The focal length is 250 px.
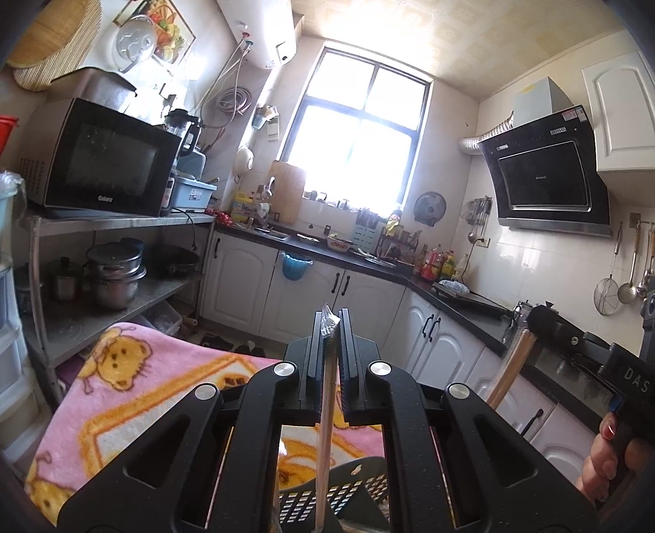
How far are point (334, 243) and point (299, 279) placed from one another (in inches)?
18.19

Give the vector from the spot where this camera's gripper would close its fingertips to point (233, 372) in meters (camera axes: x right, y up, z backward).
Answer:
(-0.200, -0.203, -0.350)

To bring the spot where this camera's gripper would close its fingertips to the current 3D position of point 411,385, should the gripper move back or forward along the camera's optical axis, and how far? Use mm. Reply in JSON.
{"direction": "back", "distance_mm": 62}

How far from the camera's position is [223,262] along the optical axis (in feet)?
4.806

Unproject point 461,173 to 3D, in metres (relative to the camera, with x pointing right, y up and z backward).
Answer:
(1.252, 0.822, -2.013)

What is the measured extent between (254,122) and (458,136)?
6.063 ft

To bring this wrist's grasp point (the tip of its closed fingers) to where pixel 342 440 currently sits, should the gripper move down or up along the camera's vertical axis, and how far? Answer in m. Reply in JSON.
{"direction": "down", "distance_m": 0.290}

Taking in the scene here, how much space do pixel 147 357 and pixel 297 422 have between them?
1.682 ft

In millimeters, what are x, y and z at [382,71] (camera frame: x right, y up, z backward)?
(567, 1929, -1982)

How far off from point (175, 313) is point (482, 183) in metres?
2.399

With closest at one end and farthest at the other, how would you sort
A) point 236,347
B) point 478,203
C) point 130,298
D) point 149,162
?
point 149,162
point 130,298
point 236,347
point 478,203

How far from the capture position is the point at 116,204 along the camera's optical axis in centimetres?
48.3

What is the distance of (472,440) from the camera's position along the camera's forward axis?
0.043 metres

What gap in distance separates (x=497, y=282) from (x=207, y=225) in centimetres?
187.6

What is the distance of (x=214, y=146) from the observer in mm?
1554

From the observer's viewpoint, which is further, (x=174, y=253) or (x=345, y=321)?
(x=174, y=253)

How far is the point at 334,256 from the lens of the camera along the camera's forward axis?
1.536 m

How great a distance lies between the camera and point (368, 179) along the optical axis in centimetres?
209.9

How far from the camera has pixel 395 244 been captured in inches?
77.79

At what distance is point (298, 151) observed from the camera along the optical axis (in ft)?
6.654

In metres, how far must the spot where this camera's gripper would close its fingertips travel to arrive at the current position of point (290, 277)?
1.319

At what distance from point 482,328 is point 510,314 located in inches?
21.45

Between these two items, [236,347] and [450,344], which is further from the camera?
[236,347]

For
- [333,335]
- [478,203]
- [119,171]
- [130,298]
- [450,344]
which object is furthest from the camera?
[478,203]

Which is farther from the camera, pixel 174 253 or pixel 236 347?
pixel 236 347

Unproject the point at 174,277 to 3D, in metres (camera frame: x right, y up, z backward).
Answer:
(-0.817, -0.084, -1.177)

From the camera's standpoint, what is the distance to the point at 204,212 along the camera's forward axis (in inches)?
53.13
